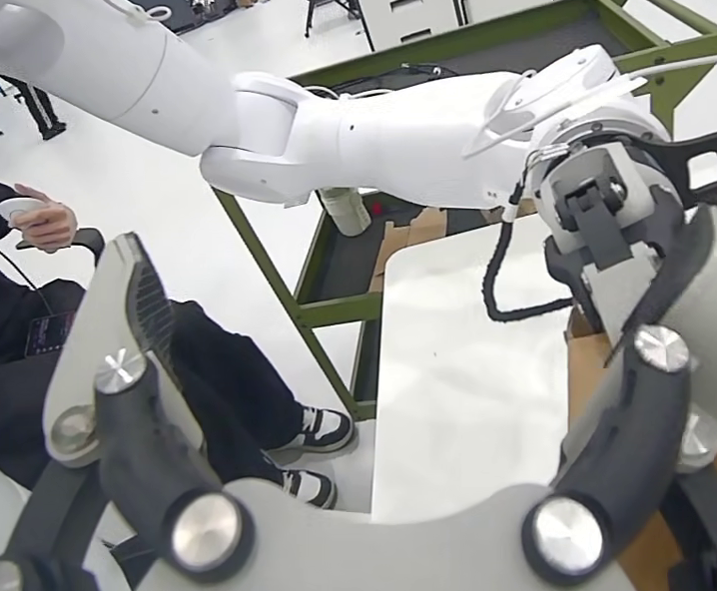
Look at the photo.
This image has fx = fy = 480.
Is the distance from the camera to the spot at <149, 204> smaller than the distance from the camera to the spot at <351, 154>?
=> No.
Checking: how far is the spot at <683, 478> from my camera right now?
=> About 3 in.
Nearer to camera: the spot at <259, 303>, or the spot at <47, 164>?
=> The spot at <259, 303>, I think.
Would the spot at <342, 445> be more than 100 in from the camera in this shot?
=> No.
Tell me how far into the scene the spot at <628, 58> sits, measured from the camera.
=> Around 20 in.
